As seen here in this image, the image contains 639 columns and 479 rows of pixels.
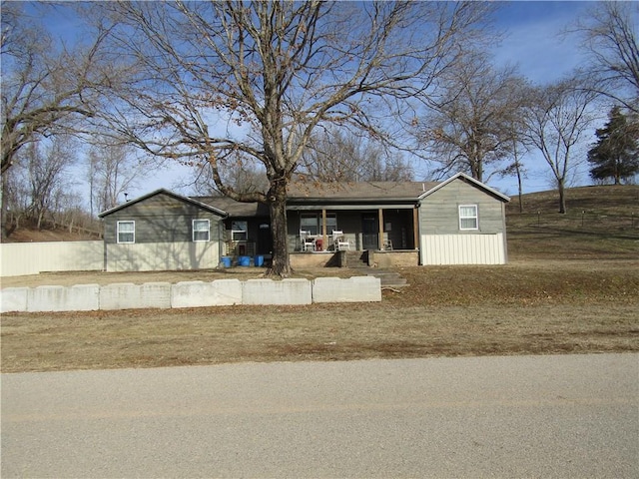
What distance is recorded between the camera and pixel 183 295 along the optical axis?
12.4 meters

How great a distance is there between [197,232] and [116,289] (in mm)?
13332

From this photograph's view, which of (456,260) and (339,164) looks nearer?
(339,164)

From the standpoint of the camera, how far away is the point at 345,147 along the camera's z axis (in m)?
17.8

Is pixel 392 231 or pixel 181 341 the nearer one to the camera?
pixel 181 341

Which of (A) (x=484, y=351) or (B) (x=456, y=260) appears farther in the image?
(B) (x=456, y=260)

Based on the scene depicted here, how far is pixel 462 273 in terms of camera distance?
17906 mm

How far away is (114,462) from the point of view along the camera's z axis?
12.0 feet

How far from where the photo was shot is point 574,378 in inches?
217

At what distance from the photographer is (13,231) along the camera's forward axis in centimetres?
5122

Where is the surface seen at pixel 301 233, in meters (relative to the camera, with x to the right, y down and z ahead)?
(-1.01, -0.35, 25.70)

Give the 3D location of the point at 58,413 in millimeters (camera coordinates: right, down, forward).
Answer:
(-2619, 1748, 4723)

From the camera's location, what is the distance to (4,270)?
26781mm

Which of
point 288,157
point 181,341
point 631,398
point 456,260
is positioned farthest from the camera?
point 456,260

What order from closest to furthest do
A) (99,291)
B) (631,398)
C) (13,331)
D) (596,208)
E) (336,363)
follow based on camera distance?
(631,398) → (336,363) → (13,331) → (99,291) → (596,208)

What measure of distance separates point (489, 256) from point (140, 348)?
20445 mm

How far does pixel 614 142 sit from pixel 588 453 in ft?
107

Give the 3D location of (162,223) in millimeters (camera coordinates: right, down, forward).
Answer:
(-8537, -894, 25562)

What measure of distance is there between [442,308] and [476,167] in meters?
30.3

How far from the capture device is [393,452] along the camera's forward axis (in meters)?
3.73

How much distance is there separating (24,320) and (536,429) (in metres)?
11.1

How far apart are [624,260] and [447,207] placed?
864 centimetres

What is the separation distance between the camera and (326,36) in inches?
629
